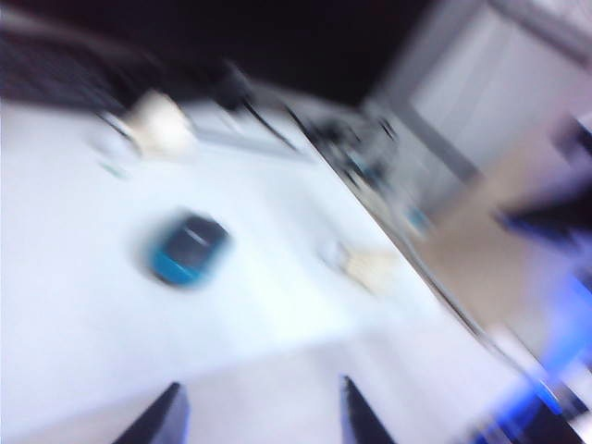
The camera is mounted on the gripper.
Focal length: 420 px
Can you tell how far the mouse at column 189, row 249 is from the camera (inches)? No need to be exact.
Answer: 14 in
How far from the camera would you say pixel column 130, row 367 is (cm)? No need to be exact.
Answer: 29 cm
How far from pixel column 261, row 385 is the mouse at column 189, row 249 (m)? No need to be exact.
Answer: 0.15 m
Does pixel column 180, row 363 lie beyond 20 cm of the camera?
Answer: yep
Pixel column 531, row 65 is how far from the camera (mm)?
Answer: 732 mm
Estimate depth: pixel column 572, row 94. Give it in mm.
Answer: 579 mm
